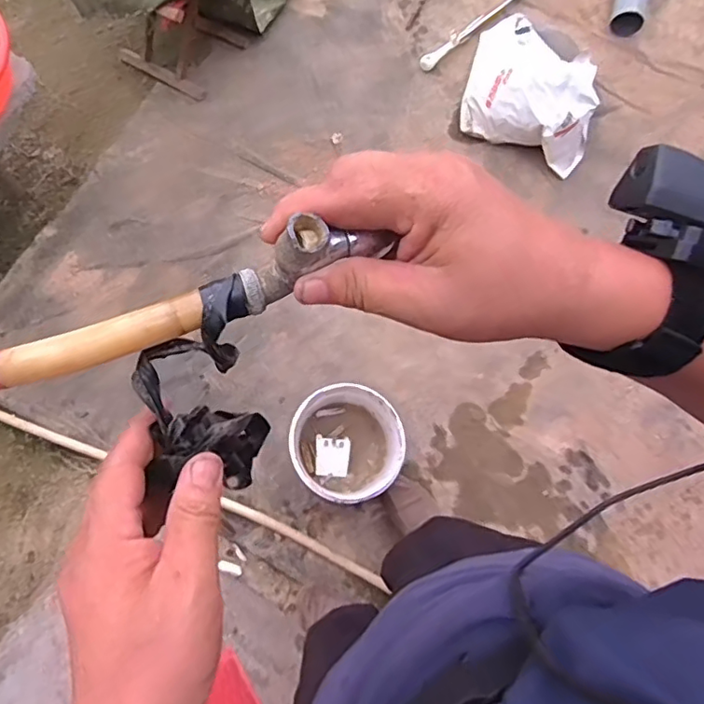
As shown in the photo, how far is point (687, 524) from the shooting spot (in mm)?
1311

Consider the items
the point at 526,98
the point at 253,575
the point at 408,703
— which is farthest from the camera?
the point at 526,98

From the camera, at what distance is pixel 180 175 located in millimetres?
1414

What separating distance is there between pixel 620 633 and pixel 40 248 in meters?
1.480

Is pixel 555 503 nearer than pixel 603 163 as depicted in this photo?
Yes

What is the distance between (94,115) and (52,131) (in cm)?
12.2

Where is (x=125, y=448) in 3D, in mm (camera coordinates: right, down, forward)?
(-114, 47, 276)

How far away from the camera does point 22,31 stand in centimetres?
146.5

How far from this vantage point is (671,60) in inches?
62.49

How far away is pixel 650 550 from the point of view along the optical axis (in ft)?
4.325

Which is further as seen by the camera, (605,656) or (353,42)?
(353,42)

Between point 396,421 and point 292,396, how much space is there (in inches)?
10.81

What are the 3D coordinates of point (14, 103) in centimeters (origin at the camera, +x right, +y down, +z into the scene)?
(-72.7, -53.4, 108.4)

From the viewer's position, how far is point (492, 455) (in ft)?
4.370

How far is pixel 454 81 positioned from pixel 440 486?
1091 mm

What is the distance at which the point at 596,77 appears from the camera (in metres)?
1.512

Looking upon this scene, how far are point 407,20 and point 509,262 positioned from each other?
164.7 cm

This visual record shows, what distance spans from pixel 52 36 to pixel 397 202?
5.744ft

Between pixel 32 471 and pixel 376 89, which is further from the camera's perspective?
pixel 376 89

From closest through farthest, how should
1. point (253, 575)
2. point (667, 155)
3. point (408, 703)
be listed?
point (667, 155) → point (408, 703) → point (253, 575)

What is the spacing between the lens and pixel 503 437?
1347mm

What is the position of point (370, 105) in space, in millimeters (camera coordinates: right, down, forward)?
(48, -679, 1485)

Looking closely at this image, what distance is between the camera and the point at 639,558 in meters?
1.317
